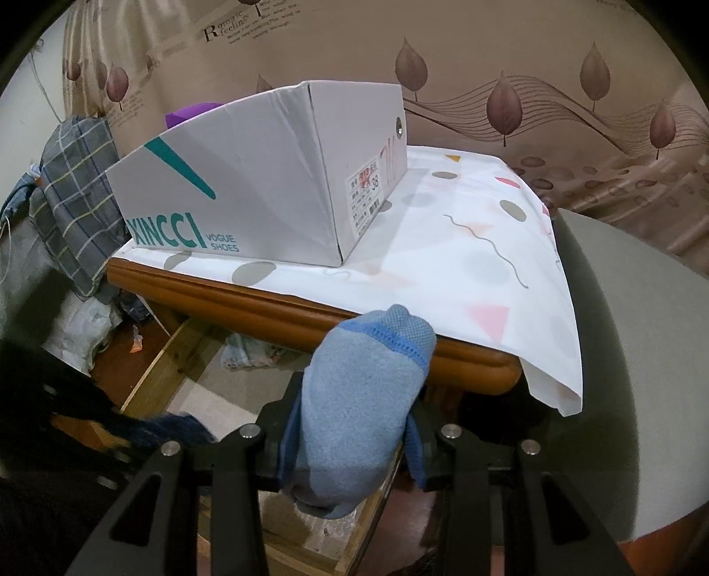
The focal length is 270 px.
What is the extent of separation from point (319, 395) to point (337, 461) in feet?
0.085

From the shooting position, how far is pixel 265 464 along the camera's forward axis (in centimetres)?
6.9

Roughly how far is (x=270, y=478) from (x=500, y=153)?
50.0 cm

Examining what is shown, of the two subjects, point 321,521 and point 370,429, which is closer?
point 370,429

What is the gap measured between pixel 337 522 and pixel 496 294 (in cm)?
28.4

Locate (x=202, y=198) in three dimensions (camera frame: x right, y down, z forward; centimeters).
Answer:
(-10.9, -7.9, 16.8)

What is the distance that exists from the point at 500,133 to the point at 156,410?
0.709 meters

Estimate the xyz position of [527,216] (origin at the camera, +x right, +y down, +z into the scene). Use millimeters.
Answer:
(180, -92, 225)

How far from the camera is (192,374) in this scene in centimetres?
39.5

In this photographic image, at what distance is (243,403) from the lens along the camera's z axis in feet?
1.170

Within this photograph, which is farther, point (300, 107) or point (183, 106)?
point (183, 106)

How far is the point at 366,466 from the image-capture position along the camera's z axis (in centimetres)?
8.6

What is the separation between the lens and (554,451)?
19.2cm

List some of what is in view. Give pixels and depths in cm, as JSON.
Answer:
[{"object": "XINCCI shoebox", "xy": [266, 177], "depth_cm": 14.2}, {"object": "light blue sock", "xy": [362, 390], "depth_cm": 9.6}]

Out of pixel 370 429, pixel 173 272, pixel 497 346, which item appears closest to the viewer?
pixel 370 429

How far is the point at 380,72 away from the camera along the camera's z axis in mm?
323

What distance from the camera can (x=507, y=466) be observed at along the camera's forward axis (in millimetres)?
63

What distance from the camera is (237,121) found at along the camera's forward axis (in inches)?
4.65
